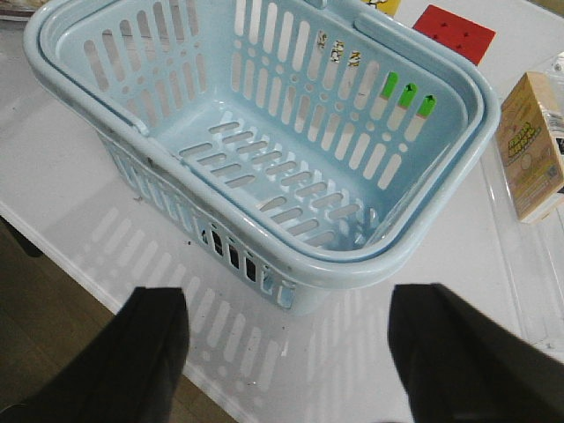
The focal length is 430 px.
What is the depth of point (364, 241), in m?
0.453
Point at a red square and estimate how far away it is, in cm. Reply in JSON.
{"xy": [454, 31], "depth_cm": 52.7}
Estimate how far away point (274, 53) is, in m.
0.440
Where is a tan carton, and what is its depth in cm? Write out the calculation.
Position in the image: (529, 145)
Edges: (530, 71), (530, 221)
Span in pixels = 221 - 71 = 150 px
Physical span ≈ 17.3 cm
Distance = focal length · physical span / span in pixels = 430 · 17.3 / 150 = 49.6 cm
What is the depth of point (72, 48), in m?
0.337
